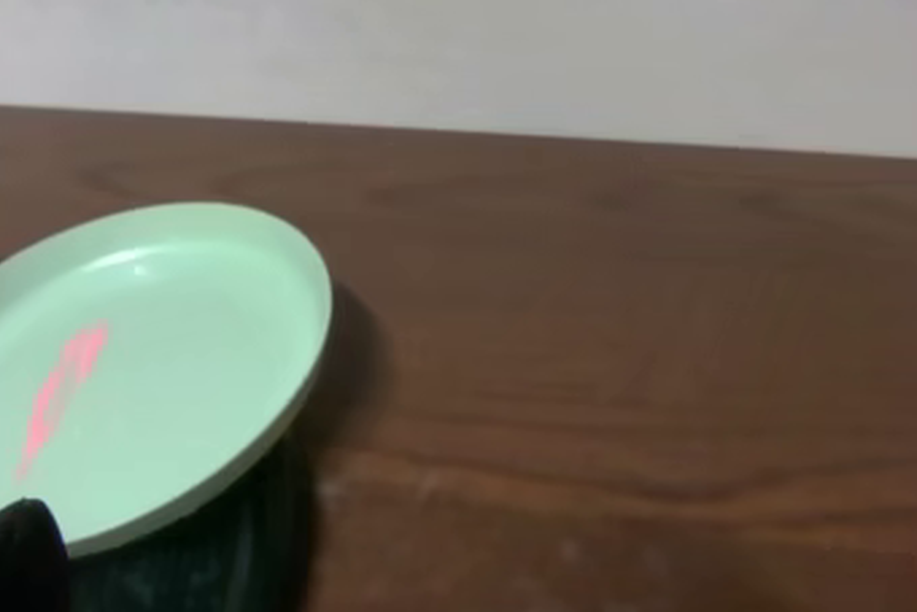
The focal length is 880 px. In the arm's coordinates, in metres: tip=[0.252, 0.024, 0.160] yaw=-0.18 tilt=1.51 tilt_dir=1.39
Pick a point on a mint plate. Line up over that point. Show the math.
Mint plate: at (103, 378)
Going straight down, the gripper lands: below the image
Error right in the image ≈ -0.155 m
Error up in the image ≈ 0.226 m
Image right, in the arm's axes = (cos(yaw), sin(yaw)) = (cos(-0.18), sin(-0.18)) = (0.984, -0.179)
Image up, in the arm's axes = (-sin(yaw), cos(yaw)) = (0.179, 0.984)
Move = error right * image right + error up * image up = -0.155 * (0.984, -0.179) + 0.226 * (0.179, 0.984) = (-0.112, 0.250) m
Target = tip + move = (0.252, 0.024) + (-0.112, 0.250) = (0.140, 0.274) m
Length of the move = sqrt((-0.112)^2 + 0.250^2) = 0.274 m
Already lined up (within 0.02 m)? 0.274 >= 0.02, so no
